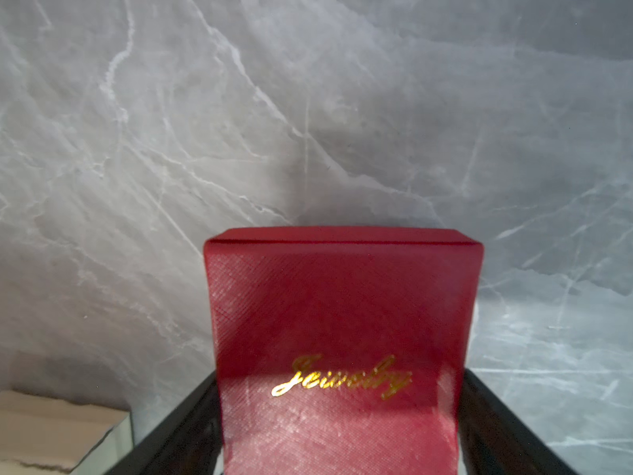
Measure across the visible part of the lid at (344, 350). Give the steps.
Real size: about 7.7 cm
Edge pixels: (214, 350), (466, 350)
Size in the image = 466 - 214 = 252 px
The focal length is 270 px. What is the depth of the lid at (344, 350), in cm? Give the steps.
Depth = focal length * real size / size in the image = 270 * 7.7 / 252 = 8.2 cm
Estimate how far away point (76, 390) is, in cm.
15.8
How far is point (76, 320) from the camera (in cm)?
14.8
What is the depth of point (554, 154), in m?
0.10
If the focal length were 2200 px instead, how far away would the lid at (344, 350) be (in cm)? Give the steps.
Depth = focal length * real size / size in the image = 2200 * 7.7 / 252 = 67.2 cm
